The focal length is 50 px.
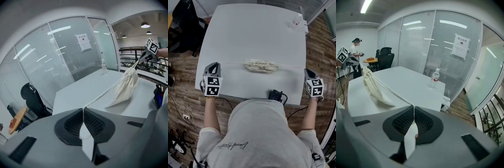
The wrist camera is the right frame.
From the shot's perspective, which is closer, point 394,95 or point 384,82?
point 394,95

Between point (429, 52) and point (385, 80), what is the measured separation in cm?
112.8

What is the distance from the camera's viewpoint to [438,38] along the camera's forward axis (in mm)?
843

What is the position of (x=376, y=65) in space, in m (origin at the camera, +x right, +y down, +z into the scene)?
(-2.107, -0.907, 1.819)

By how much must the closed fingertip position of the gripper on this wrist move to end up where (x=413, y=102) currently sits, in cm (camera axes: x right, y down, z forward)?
(-2.6, 8.6, 24.4)

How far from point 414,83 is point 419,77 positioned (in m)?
0.187

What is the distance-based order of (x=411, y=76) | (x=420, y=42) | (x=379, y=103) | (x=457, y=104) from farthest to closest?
(x=457, y=104) → (x=420, y=42) → (x=411, y=76) → (x=379, y=103)

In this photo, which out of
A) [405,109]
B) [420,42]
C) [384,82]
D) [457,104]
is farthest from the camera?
[457,104]

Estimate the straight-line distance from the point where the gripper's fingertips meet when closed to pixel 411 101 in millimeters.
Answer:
259

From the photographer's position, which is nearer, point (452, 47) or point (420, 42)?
point (452, 47)

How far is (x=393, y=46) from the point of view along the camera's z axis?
1.458 meters

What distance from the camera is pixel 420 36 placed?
976 millimetres

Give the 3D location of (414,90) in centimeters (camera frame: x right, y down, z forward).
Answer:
(-5.1, 5.8, 46.8)

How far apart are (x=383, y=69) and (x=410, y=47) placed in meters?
0.962

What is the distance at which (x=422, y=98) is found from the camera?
40.7 centimetres

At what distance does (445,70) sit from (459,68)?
317 mm

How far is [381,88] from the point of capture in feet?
1.195

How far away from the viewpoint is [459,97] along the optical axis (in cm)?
170.2

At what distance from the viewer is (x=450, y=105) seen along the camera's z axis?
1.309 meters

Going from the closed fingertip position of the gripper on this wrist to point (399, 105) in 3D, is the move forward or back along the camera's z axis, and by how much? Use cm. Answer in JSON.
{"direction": "forward", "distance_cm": 19.4}

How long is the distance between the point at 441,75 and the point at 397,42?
1.816 meters

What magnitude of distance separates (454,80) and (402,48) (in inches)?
70.26

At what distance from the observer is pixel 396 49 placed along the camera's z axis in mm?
1465

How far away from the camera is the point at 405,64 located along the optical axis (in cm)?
156.3

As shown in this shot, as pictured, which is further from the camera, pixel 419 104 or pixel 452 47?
pixel 452 47

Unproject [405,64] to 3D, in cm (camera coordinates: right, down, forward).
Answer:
(-49.6, -67.1, 155.3)

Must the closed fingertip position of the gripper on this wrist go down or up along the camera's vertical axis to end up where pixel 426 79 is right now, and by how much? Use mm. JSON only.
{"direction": "up", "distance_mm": 108}
